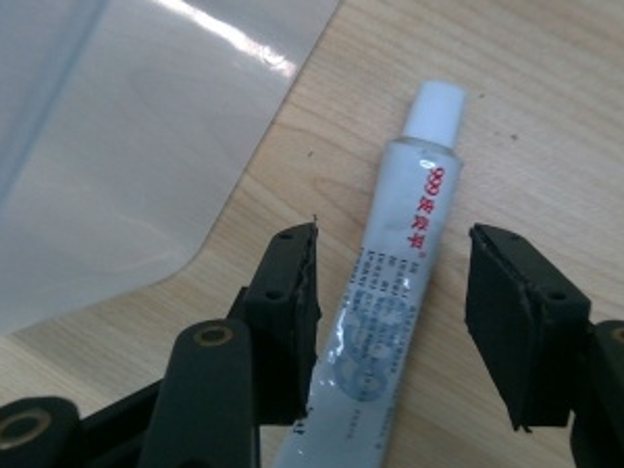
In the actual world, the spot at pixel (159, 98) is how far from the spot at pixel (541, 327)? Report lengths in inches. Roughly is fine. 5 inches
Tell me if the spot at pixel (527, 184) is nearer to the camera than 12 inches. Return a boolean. true
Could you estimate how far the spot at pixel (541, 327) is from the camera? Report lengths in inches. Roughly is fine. 3 inches
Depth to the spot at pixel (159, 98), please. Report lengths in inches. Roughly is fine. 6 inches
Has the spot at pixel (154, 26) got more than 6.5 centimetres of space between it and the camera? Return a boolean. true
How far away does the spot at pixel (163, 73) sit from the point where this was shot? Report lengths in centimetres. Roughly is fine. 14 centimetres
